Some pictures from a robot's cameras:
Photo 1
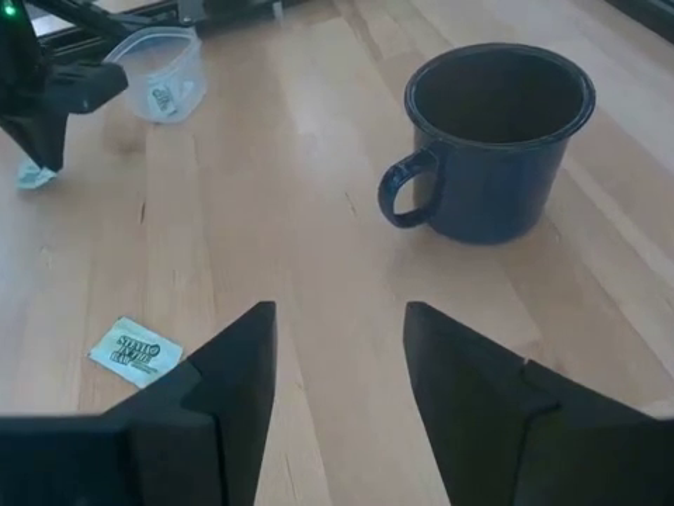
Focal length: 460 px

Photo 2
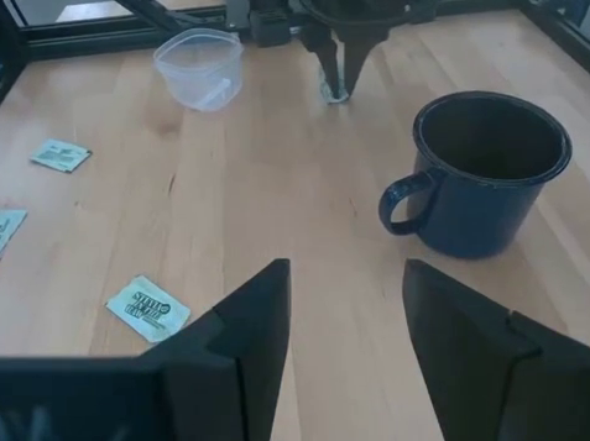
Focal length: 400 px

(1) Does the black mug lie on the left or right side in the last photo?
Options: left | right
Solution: right
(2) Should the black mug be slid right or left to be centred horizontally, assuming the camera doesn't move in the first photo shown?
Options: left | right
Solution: left
